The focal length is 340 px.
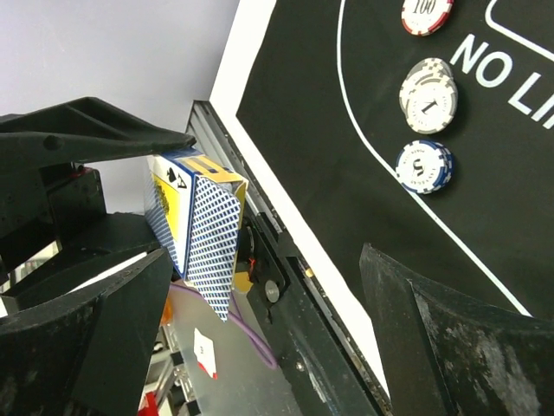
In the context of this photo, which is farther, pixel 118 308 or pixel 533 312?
pixel 533 312

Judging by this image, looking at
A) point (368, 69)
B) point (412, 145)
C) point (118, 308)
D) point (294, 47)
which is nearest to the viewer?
point (118, 308)

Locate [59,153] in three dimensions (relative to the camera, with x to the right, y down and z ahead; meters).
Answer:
(-0.125, -0.032, 0.191)

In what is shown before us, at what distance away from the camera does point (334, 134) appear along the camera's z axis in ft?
1.167

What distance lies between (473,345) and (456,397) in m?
0.017

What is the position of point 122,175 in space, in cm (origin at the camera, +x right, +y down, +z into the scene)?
(-31.7, -6.9, 68.3)

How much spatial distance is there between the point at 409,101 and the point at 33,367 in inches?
10.81

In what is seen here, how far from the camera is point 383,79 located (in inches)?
11.88

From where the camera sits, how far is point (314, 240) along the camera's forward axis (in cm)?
39.5

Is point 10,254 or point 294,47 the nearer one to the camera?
point 10,254

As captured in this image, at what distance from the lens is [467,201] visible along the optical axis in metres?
0.252

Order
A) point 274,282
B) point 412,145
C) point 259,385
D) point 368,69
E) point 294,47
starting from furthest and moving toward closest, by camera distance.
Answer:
point 259,385 → point 274,282 → point 294,47 → point 368,69 → point 412,145

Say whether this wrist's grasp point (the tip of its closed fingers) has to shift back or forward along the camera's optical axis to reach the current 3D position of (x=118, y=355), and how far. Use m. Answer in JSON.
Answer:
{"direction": "back", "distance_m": 0.051}

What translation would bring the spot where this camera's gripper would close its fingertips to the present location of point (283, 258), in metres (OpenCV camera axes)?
(0.012, 0.045, 0.302)

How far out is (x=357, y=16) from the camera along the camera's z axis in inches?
12.56

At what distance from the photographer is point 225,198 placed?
15.7 cm

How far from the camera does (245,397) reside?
0.564 metres

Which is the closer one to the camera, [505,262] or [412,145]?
[505,262]

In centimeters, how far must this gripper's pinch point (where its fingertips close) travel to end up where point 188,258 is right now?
6.4

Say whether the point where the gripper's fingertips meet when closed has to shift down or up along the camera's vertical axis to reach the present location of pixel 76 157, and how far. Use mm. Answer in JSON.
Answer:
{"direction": "up", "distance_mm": 50}

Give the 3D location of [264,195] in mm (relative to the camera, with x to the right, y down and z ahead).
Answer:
(-21, -20, 473)

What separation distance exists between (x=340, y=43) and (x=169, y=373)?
0.862 m

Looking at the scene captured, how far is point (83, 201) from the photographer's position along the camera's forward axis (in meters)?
0.255

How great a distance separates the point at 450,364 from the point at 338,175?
29.3 cm

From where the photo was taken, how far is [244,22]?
1.558ft

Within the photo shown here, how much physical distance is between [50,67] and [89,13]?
97 mm

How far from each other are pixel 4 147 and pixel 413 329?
0.208m
